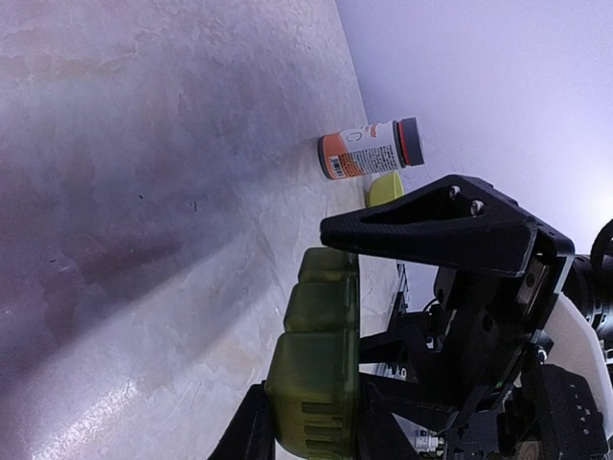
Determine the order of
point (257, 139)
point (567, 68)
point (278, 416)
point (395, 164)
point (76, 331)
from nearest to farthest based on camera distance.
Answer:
point (278, 416)
point (76, 331)
point (257, 139)
point (395, 164)
point (567, 68)

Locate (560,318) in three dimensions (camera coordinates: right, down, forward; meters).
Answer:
(0.105, 0.037, 0.110)

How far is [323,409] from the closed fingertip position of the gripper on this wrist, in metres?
0.020

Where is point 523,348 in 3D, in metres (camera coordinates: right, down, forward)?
(0.096, 0.052, 0.123)

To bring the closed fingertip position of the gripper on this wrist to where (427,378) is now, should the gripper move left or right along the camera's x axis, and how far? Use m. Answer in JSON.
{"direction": "right", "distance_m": 0.059}

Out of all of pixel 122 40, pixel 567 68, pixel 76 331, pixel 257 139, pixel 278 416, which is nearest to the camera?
pixel 278 416

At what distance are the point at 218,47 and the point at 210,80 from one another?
3.4cm

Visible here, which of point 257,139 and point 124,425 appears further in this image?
point 257,139

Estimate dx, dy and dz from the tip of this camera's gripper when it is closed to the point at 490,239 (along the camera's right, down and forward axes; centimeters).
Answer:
(6.6, -4.8, 1.8)

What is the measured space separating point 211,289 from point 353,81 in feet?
1.768

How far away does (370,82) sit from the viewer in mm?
693

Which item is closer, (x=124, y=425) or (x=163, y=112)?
(x=124, y=425)

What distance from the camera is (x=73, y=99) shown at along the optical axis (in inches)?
4.24

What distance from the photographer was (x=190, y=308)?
0.160 meters

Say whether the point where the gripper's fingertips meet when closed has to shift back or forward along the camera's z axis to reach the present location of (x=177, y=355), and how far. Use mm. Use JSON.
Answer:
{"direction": "forward", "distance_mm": 52}

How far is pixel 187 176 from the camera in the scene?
0.171 m

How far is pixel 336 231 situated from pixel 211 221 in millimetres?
85

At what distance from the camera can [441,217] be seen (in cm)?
15.3

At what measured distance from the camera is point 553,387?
7.9cm

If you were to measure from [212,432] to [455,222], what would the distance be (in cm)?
15.9

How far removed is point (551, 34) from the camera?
509 mm

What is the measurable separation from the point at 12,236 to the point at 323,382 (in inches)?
4.27

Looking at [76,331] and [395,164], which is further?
[395,164]

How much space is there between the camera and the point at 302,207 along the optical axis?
303mm

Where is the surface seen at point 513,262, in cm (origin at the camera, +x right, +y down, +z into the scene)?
(7.7, 1.2, 10.9)

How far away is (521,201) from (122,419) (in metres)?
0.788

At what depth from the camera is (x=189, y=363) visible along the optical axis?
152 mm
